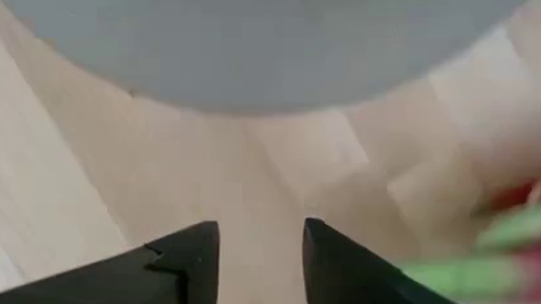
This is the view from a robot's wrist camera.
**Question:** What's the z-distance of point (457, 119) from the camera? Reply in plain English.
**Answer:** From the lens, point (457, 119) is about 0.240 metres away.

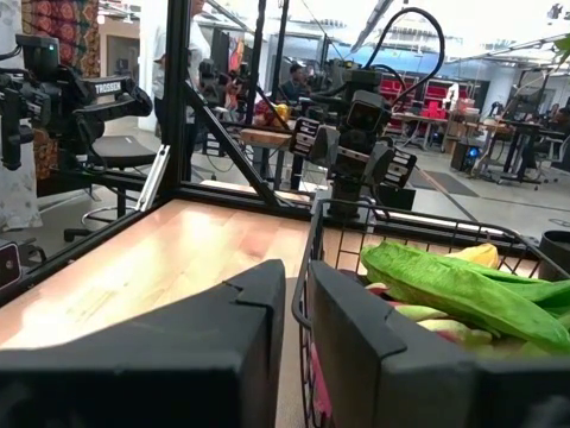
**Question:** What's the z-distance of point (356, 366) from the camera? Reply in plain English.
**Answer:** From the lens, point (356, 366) is about 0.070 metres away.

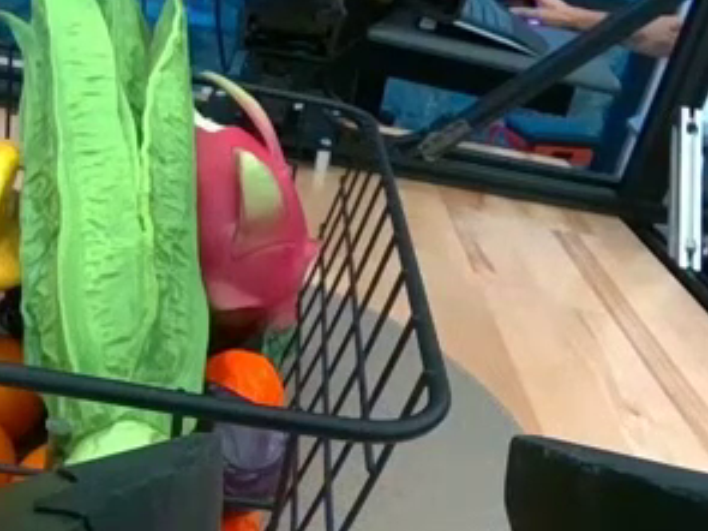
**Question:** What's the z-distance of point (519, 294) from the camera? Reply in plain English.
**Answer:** From the lens, point (519, 294) is about 0.548 metres away.

